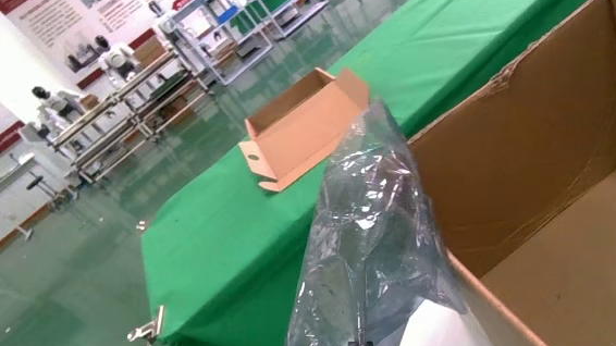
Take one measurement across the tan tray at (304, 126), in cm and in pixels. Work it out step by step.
Actual size ≈ 29.4 cm
Edges: (248, 165), (363, 82)
Apparent size = sqrt((363 - 248)^2 + (165 - 82)^2) = 142 px
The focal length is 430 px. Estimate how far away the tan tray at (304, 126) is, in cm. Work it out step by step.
Distance = focal length * actual size / apparent size = 430 * 29.4 / 142 = 89.0 cm
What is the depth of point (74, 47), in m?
6.987
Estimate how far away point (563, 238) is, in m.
0.374
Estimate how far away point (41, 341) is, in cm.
320.4
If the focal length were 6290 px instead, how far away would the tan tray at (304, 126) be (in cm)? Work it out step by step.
Distance = focal length * actual size / apparent size = 6290 * 29.4 / 142 = 1302.3 cm
